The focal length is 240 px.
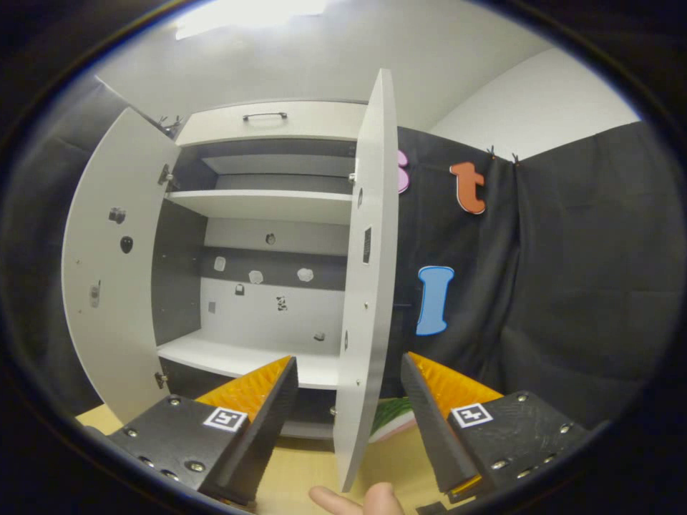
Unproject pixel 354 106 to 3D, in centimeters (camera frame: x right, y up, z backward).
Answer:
(2.7, 44.4, -47.4)

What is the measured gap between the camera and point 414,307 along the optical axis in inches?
32.42

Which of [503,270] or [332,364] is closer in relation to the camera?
[332,364]

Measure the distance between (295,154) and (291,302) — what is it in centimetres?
51.8

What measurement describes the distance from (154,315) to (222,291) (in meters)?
0.304

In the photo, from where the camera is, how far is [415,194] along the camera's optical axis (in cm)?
82.7

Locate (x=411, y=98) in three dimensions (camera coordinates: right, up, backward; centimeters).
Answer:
(67.7, 184.5, -172.3)

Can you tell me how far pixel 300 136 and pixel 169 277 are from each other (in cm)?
53.0

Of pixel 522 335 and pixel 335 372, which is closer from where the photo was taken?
pixel 335 372

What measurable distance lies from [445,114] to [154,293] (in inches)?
111.95

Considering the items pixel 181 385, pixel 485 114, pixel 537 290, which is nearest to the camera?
pixel 181 385

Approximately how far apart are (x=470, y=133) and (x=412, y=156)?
4.132 ft

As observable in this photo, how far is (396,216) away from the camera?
7.36 inches

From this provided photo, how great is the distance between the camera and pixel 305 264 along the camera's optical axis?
73.7 centimetres

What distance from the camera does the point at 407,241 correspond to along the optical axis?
0.817 meters

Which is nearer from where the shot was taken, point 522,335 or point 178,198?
point 178,198

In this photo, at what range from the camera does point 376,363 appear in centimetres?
18.2

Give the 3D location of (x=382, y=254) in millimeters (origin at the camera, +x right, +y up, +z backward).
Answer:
(32, 3, -184)

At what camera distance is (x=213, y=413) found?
0.060m

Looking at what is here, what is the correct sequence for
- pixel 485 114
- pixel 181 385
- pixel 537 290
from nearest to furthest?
pixel 181 385 → pixel 537 290 → pixel 485 114

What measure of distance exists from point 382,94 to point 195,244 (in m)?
0.696

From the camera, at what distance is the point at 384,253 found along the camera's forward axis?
0.184 m

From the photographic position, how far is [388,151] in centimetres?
19.3
